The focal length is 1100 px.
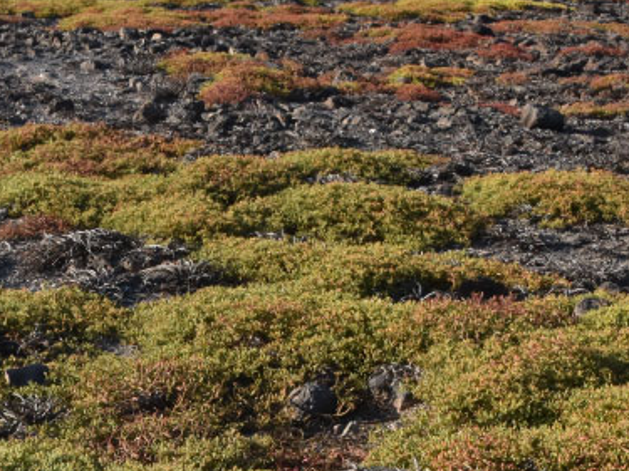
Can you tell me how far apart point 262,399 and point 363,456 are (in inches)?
55.3

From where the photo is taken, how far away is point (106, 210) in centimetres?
1771

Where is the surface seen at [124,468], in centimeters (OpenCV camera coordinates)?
(-175, 212, 1004)

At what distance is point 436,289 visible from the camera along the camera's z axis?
588 inches

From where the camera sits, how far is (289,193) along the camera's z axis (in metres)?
18.1

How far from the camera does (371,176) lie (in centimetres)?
1992

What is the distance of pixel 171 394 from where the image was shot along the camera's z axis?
1163cm

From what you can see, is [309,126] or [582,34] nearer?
[309,126]

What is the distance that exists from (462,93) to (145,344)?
18145 millimetres

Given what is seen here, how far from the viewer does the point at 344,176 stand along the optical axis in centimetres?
1981

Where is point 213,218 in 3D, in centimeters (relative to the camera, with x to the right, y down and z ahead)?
(-159, -27, 1702)

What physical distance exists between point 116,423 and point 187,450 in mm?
1005

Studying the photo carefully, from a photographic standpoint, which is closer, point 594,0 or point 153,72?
point 153,72

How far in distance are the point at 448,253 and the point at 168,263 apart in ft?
13.0

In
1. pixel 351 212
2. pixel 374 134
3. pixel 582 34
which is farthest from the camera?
pixel 582 34

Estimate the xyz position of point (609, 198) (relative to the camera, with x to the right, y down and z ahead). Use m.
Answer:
(4.71, -0.63, 18.65)

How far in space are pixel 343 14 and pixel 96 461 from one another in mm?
34931

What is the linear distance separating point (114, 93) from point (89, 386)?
58.9 ft

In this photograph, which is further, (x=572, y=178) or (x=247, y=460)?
(x=572, y=178)

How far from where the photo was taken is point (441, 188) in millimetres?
19661

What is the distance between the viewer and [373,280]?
48.2ft

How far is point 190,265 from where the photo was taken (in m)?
15.2

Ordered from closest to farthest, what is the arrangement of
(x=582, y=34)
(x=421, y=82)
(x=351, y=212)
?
(x=351, y=212) → (x=421, y=82) → (x=582, y=34)
